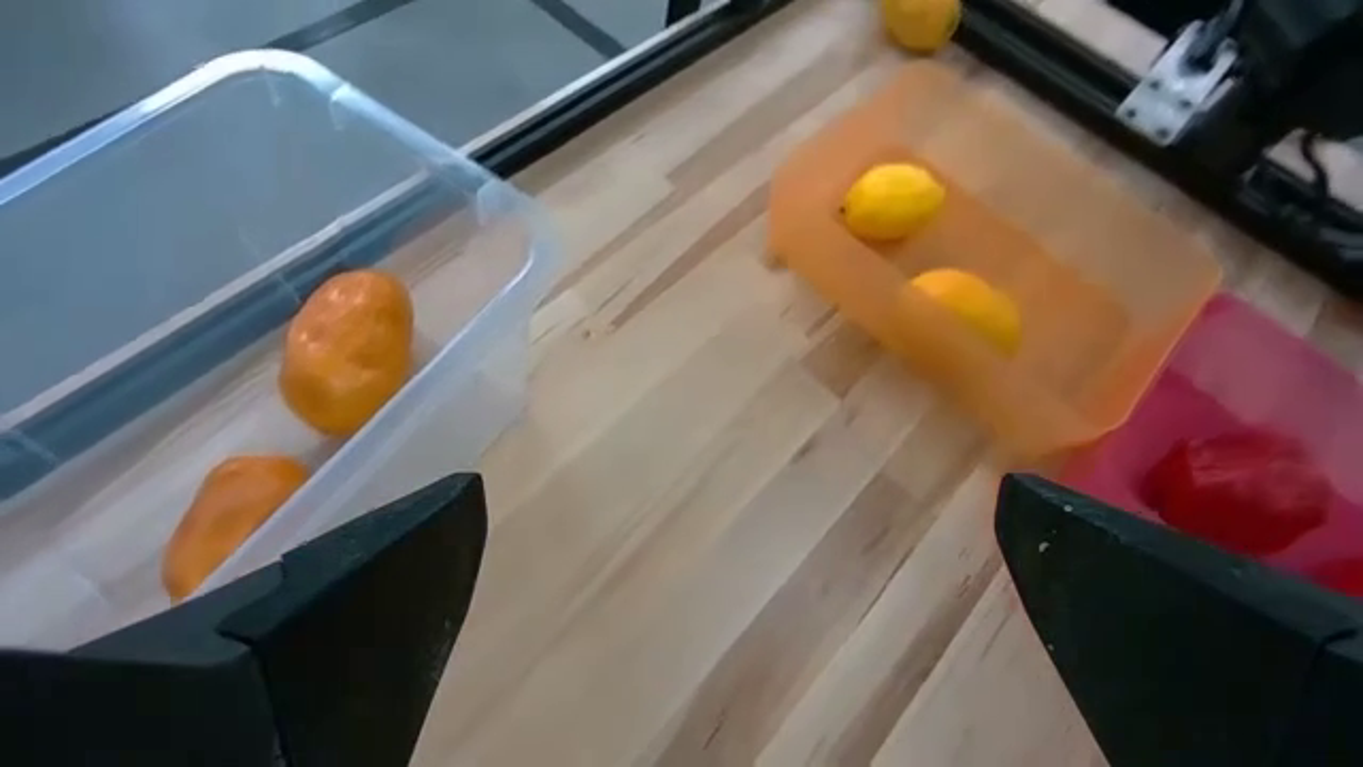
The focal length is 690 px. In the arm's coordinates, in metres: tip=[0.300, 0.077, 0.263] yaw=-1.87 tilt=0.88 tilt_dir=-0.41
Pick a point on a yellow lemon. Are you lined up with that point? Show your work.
Yellow lemon: pixel (963, 295)
Spot straight below the gripper: (639, 697)
Error right in the picture ≈ 0.189 m
Error up in the picture ≈ 0.223 m
Picture right, in the arm's axes = (cos(yaw), sin(yaw)) = (cos(-1.87), sin(-1.87)) = (-0.295, -0.956)
Picture up, in the arm's axes = (-sin(yaw), cos(yaw)) = (0.956, -0.295)
Move = error right × picture right + error up × picture up = 0.189 × (-0.295, -0.956) + 0.223 × (0.956, -0.295) = (0.157, -0.246) m
New position = tip + move = (0.300, 0.077) + (0.157, -0.246) = (0.457, -0.169) m
Length of the move = √(0.157² + (-0.246)²) = 0.292 m
Lined up (within 0.02 m)? 0.292 ≥ 0.02, so no
